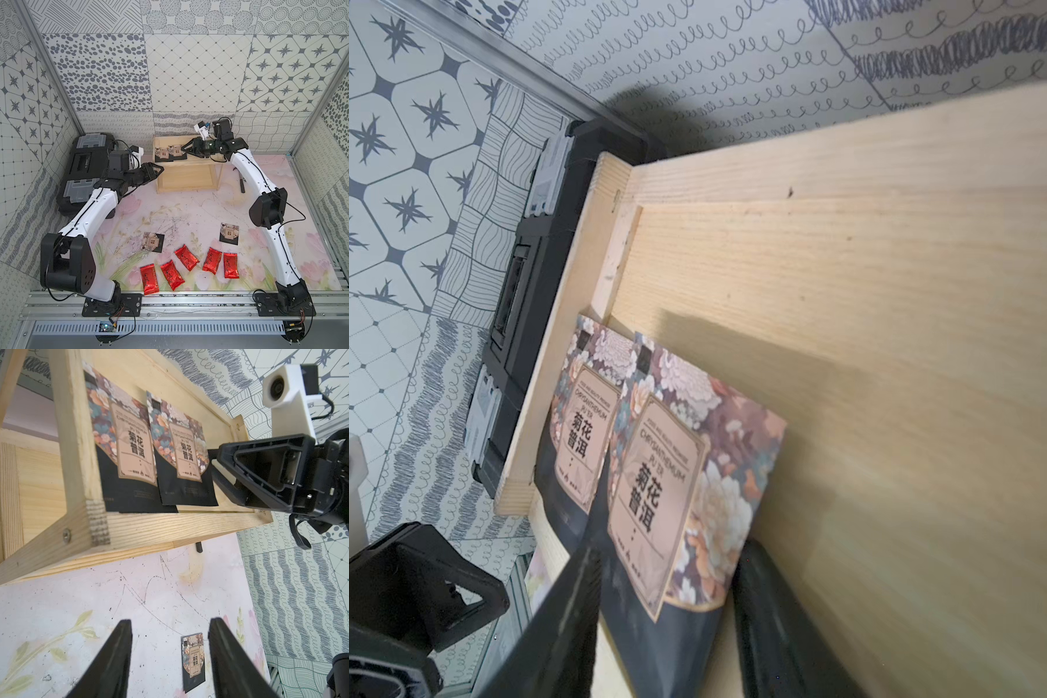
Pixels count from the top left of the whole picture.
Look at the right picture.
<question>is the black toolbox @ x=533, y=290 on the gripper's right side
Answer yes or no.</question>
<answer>No</answer>
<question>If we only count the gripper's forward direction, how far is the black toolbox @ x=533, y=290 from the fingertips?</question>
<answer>32.9 centimeters</answer>
